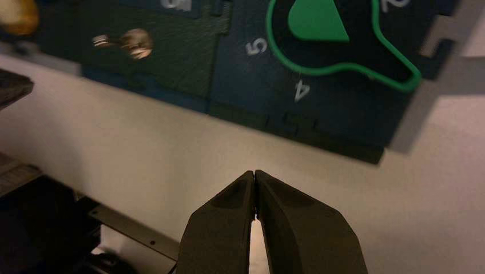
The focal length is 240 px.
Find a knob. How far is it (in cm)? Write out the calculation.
Pixel: (318, 20)
Opposite edges: (287, 21), (341, 21)
Span in the image = 341 − 287 = 54 px
Actual span ≈ 2.5 cm
Depth = focal length × actual span ÷ span in the image = 240 × 2.5 ÷ 54 = 11.1 cm
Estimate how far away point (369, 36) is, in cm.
11.0
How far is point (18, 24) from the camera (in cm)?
16.5
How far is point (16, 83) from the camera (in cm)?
17.5
